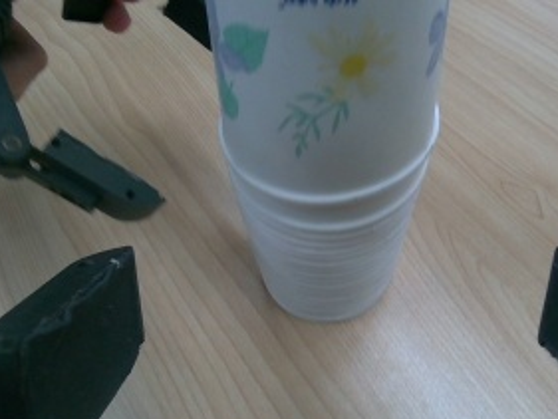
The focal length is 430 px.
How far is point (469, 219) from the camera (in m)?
0.25
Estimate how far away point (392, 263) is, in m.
0.19
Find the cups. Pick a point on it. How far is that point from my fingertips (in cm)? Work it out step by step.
Where the fingertips would meet: pixel (335, 263), depth: about 11.2 cm
Cups: pixel (332, 199), depth: about 12.8 cm
Forward = object depth - fingertip depth = 12.8 - 11.2 = 1.6 cm
Right of the fingertips: about 0.0 cm
Down from the fingertips: about -1.8 cm
Straight-line distance = sqrt(forward^2 + right^2 + down^2) = sqrt(1.6^2 + 0.0^2 + (-1.8)^2) = 2.4 cm
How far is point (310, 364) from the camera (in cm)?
21.3
